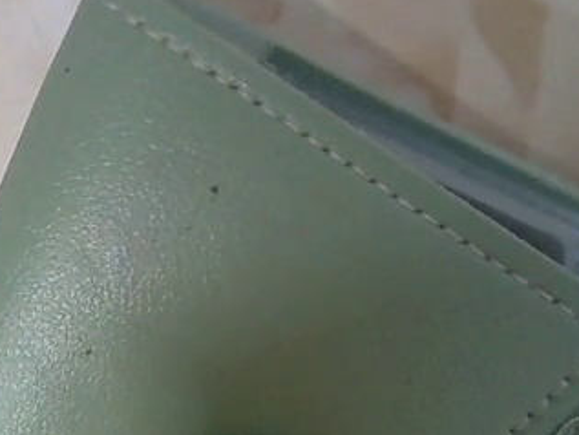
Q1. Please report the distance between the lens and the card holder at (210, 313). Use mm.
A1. ~86 mm

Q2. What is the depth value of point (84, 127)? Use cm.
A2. ~8.3 cm

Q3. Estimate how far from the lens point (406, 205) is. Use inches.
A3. ~3.2 in

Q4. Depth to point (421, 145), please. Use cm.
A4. ~9.2 cm

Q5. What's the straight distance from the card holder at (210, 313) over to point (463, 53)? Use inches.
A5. ~1.7 in

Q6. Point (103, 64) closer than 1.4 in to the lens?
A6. no

